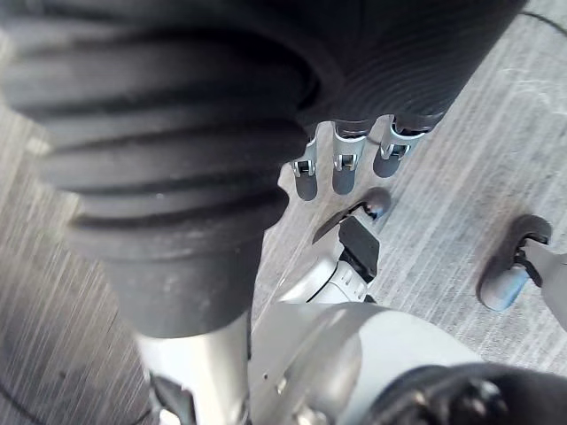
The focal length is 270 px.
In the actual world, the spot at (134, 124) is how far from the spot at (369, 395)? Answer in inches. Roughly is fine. 4
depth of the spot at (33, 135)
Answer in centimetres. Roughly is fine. 67
